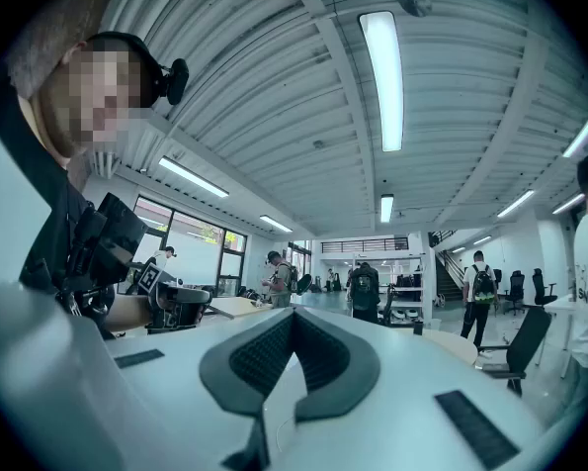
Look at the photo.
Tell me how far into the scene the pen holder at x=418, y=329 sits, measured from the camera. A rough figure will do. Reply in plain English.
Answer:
1.0 m or so.
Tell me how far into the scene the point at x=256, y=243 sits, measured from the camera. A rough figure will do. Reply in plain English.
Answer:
5.1 m or so.
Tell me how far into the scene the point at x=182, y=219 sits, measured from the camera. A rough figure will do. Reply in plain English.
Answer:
3.3 m or so.
